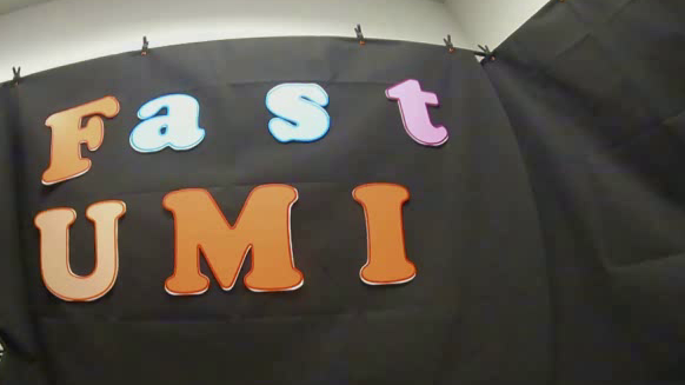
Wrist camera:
deeper of the point at (81, 378) and the point at (105, 156): point at (105, 156)
range the point at (247, 152) to the point at (105, 156) (cm): 43
the point at (133, 354)/the point at (538, 349) farther from lens: point at (538, 349)
the point at (124, 219) distance from viewpoint (cm): 92
